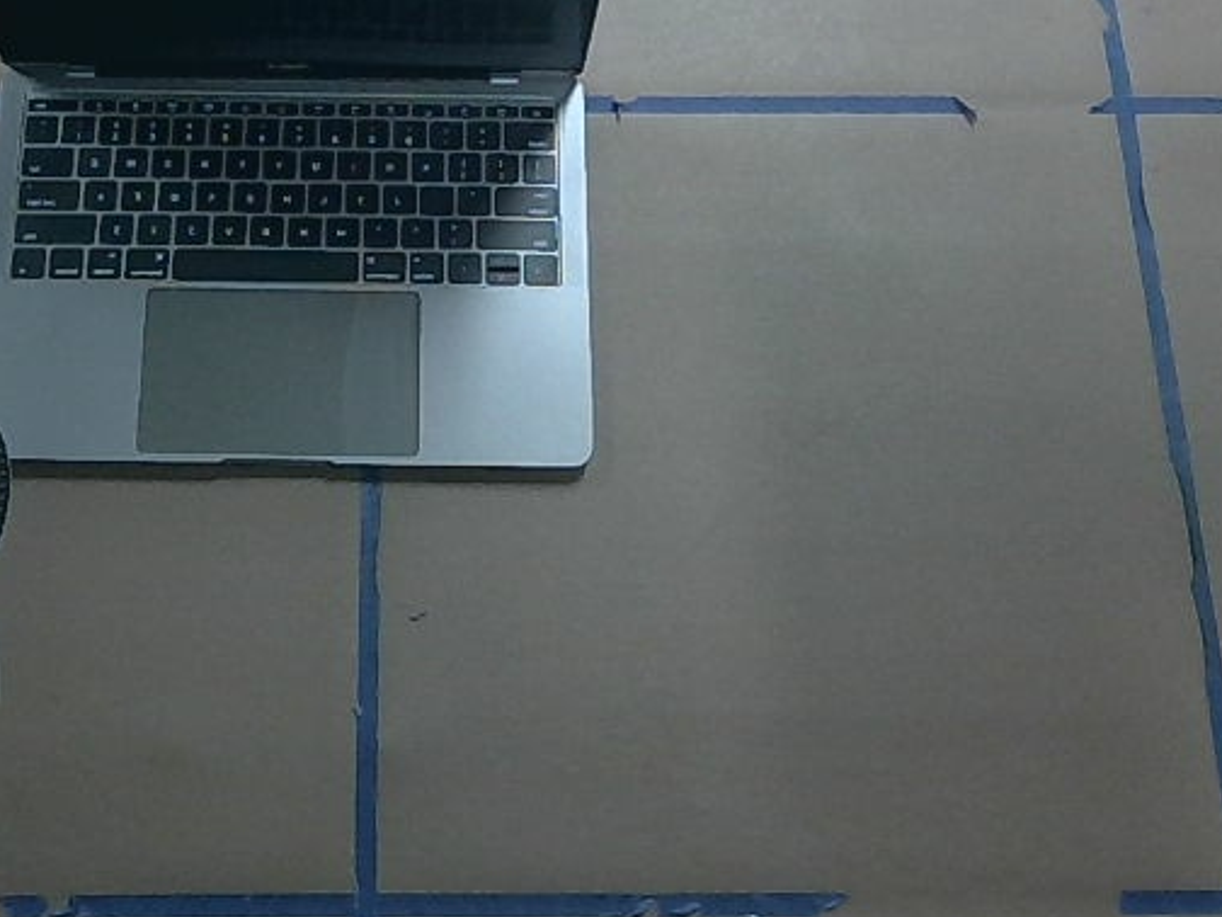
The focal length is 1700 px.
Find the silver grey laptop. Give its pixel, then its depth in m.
(289, 154), 0.877 m
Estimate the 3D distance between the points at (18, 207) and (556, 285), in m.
0.28
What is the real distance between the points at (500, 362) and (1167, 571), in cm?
33.5
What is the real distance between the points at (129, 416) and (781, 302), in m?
0.33
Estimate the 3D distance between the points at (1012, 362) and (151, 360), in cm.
43.1
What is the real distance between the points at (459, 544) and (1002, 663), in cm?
26.0
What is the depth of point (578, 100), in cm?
89.4
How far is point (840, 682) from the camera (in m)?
0.79
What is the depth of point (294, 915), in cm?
75.6
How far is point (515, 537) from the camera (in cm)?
81.7
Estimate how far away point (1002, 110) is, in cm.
89.9
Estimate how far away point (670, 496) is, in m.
0.82
